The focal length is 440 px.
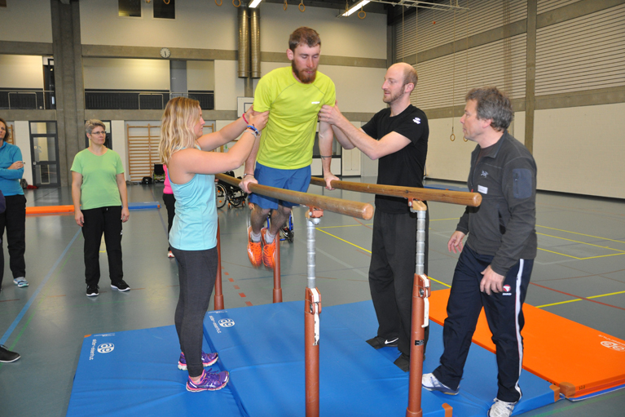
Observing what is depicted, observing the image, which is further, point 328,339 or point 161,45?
point 161,45

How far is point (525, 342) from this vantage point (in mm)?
3355

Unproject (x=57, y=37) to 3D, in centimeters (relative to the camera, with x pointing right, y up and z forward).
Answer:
(-1036, 692, 1780)

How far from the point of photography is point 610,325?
12.8 ft

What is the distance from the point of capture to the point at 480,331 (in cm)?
356

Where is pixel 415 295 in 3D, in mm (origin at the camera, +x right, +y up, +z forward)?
(519, -437, 2217)

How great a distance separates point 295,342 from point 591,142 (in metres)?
13.5

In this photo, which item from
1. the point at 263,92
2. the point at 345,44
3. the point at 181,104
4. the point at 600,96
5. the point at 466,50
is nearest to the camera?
the point at 181,104

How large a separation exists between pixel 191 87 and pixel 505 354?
21.7 meters

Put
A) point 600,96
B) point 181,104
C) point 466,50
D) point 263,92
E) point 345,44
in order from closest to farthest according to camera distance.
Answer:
point 181,104, point 263,92, point 600,96, point 466,50, point 345,44

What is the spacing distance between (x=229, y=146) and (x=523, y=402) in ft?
64.8

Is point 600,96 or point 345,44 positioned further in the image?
point 345,44

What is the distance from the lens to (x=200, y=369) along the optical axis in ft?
8.65

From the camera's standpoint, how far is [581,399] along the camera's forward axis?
108 inches

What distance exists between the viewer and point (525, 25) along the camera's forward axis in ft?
48.9

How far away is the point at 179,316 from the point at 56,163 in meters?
19.1

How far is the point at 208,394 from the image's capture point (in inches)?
103

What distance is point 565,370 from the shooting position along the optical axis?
293 centimetres

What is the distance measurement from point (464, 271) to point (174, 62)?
22081 mm

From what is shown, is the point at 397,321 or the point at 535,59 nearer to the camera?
the point at 397,321

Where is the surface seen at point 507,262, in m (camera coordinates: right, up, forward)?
(1.01, -0.28, 2.27)

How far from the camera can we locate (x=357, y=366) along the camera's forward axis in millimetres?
2863

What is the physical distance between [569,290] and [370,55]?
18.7 metres
